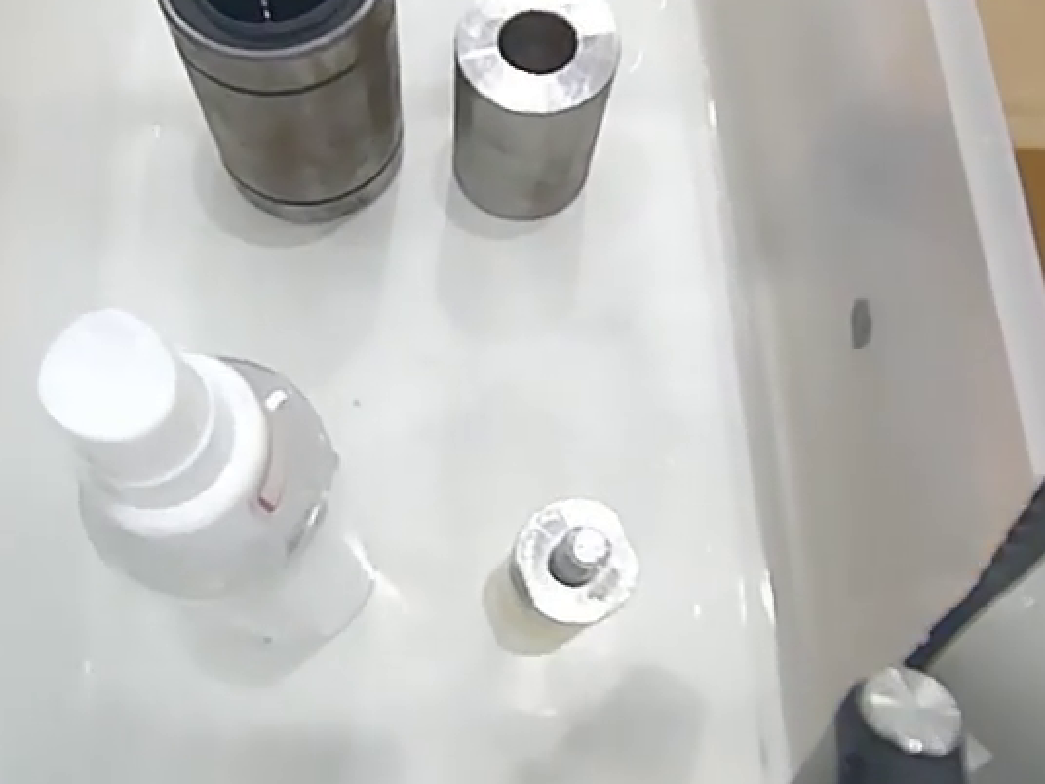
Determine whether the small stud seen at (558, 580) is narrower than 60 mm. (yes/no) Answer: yes
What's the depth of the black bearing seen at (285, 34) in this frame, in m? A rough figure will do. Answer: 0.19 m
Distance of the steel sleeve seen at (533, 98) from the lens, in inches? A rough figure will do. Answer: 8 in
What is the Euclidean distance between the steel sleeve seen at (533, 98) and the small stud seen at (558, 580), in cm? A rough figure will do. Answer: 11 cm
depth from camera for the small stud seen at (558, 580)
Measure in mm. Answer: 187 mm
